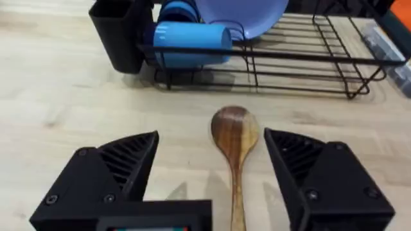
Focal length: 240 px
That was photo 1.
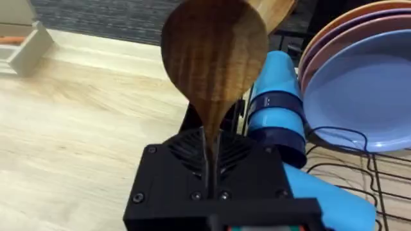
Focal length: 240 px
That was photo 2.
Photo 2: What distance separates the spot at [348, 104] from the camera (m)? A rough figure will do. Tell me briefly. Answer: The depth at the spot at [348, 104] is 0.32m.
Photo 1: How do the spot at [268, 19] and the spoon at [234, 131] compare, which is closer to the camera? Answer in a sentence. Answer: The nearer to the camera, of the spot at [268, 19] and the spoon at [234, 131], is the spoon at [234, 131].
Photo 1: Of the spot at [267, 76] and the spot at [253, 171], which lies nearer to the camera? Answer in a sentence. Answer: Of the spot at [267, 76] and the spot at [253, 171], the one in front from the camera's view is the spot at [253, 171].
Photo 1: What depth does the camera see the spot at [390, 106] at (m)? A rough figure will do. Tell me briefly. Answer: The depth at the spot at [390, 106] is 0.40m.
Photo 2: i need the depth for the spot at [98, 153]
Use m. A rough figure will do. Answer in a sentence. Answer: The distance from the camera to the spot at [98, 153] is 0.37m.
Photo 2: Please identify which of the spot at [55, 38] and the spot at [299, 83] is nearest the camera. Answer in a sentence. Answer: When the spot at [55, 38] and the spot at [299, 83] are compared by distance to the camera, the closer is the spot at [299, 83].
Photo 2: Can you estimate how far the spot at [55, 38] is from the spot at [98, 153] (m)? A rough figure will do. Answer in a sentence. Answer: The real-world distance between the spot at [98, 153] and the spot at [55, 38] is approximately 0.34m.
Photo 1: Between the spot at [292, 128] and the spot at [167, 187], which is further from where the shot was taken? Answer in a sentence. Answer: In terms of distance to the camera, between the spot at [167, 187] and the spot at [292, 128] the larger belongs to the spot at [292, 128].
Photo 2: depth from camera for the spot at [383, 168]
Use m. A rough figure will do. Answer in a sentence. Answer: The distance from the camera to the spot at [383, 168] is 0.34m.
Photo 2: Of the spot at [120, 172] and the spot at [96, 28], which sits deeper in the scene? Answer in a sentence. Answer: Between the spot at [120, 172] and the spot at [96, 28], the object deeper in the scene is the spot at [96, 28].
